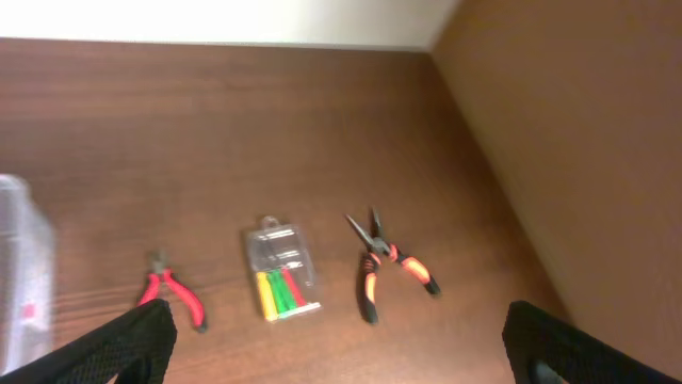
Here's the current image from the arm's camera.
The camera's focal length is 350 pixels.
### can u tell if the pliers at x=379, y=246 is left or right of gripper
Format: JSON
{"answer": "right"}

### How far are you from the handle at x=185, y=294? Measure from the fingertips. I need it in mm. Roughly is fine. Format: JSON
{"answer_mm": 345}

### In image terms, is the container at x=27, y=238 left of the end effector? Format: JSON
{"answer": true}

